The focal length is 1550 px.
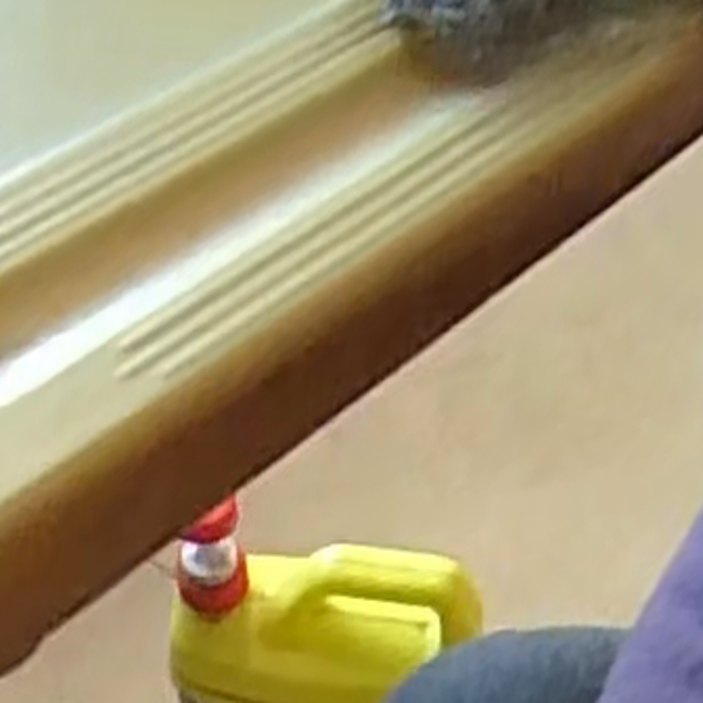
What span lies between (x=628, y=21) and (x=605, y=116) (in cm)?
1.5

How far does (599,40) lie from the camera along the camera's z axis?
202 millimetres

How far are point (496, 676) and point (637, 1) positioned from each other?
0.236 m

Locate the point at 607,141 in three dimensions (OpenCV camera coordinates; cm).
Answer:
(3.3, -2.7, 19.9)

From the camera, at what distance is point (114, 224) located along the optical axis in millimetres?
179

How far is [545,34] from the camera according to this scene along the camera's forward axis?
201 mm

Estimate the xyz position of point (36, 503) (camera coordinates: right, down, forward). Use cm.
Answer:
(-2.9, 1.4, 14.7)

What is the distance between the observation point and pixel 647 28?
202 mm

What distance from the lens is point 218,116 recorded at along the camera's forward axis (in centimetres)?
19.2

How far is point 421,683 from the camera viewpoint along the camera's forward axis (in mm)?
415

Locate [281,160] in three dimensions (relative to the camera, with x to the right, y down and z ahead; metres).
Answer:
(-0.008, -0.023, 0.189)

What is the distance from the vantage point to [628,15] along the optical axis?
0.666 feet

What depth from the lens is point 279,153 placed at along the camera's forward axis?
0.622 feet

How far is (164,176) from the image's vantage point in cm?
18.4
